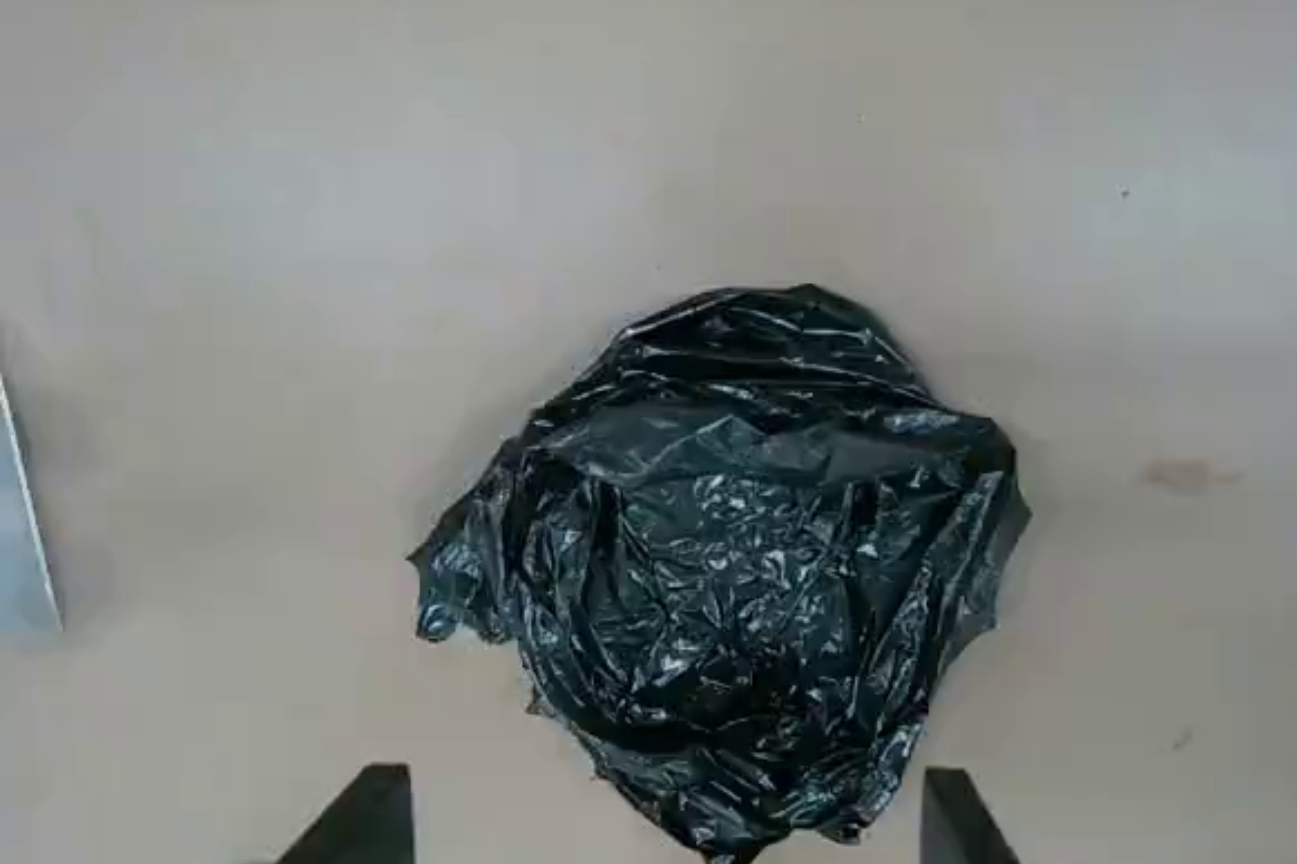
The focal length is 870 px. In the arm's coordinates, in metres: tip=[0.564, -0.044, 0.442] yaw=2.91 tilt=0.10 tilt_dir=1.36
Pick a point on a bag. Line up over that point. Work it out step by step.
Bag: at (737, 534)
Where the gripper would land: (711, 463)
Offset right in the picture ≈ 0.015 m
Offset up in the picture ≈ -0.073 m
Picture right, in the arm's axes = (cos(yaw), sin(yaw)) = (cos(2.91), sin(2.91)) = (-0.973, 0.230)
Picture up, in the arm's axes = (-sin(yaw), cos(yaw)) = (-0.230, -0.973)
Move = offset right × picture right + offset up × picture up = 0.015 × (-0.973, 0.230) + (-0.073) × (-0.230, -0.973) = (0.002, 0.074) m
New position = tip + move = (0.564, -0.044) + (0.002, 0.074) = (0.566, 0.030) m
Distance to move = √(0.002² + 0.074²) = 0.074 m
Lined up already (within 0.02 m)? 0.074 ≥ 0.02, so no
